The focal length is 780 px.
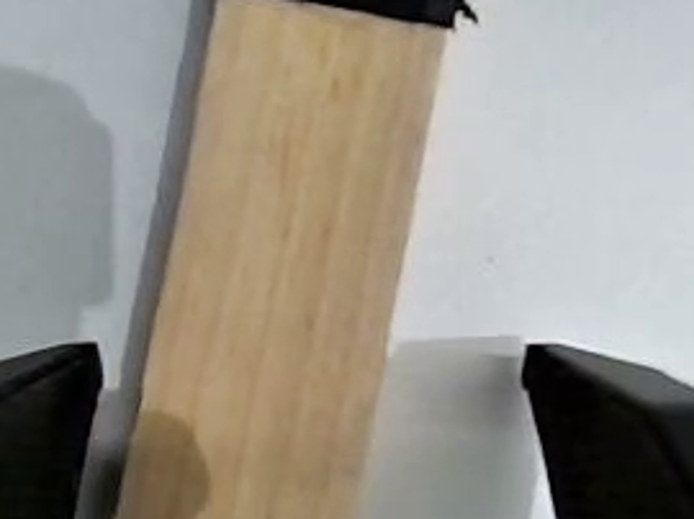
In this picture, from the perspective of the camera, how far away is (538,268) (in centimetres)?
11.3

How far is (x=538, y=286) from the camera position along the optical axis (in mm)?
113

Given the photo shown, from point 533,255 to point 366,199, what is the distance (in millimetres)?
31

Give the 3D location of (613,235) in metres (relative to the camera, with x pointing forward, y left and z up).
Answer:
(0.115, -0.039, 0.003)

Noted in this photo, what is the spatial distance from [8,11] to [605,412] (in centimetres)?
9.6

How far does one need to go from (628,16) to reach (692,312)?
1.76 inches

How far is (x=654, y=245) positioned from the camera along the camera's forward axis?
0.115 m

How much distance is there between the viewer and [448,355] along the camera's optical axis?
0.111m

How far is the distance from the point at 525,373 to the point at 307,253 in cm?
3.4

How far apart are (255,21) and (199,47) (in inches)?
0.80

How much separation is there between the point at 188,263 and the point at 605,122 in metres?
0.065

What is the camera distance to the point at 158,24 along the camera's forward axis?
0.115 m

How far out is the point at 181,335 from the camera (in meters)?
0.093

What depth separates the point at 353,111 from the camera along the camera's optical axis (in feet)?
0.321

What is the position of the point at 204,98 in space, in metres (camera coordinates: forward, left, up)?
(0.096, 0.017, 0.019)

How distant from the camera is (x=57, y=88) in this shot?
0.370ft

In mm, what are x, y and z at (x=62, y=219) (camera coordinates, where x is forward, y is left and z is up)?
(111, 40, 6)

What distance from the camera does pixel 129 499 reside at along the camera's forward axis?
0.292ft
